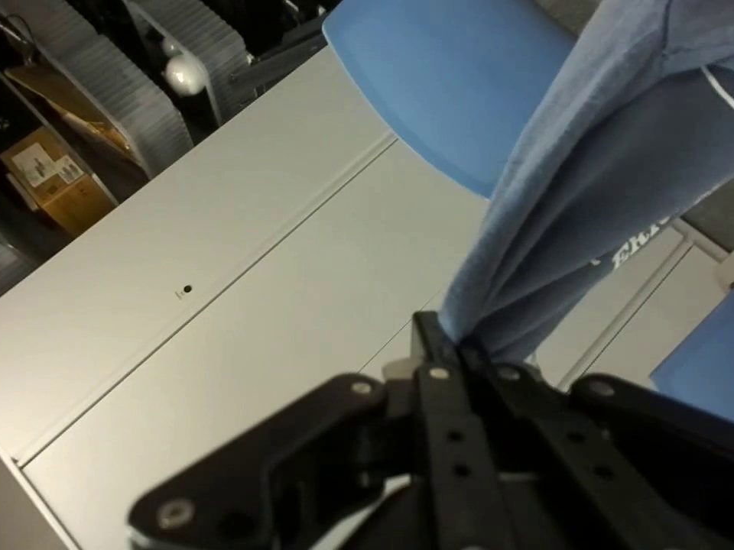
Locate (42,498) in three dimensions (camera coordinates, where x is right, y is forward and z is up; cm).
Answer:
(-75.3, 125.9, -52.0)

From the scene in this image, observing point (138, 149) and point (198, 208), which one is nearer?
point (198, 208)

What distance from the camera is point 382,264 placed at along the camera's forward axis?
156.4 centimetres

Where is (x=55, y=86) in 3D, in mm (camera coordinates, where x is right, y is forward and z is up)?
(-1193, 2085, 723)

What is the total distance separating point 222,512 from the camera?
85mm

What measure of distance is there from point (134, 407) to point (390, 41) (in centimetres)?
103.0

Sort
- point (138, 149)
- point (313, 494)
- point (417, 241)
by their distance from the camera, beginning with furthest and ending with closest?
point (138, 149) > point (417, 241) > point (313, 494)

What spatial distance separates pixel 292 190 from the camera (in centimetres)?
166.1

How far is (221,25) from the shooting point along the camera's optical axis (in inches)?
85.56

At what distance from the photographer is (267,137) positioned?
174.3 centimetres

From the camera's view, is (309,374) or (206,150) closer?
(309,374)

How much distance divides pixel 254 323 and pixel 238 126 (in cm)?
67.6

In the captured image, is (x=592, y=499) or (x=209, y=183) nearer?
(x=592, y=499)

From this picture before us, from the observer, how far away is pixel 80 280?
4.917ft

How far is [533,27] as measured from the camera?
975 mm

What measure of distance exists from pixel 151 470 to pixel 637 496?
1400mm

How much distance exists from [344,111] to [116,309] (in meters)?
0.925

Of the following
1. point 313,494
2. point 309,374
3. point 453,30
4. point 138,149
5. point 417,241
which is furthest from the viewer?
point 138,149

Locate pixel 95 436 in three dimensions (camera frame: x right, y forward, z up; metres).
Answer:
(-0.660, 1.324, -0.393)

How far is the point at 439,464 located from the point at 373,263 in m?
1.475

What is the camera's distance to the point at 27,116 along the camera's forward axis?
2028 mm

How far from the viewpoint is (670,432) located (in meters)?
0.109

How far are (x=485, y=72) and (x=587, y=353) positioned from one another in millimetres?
789
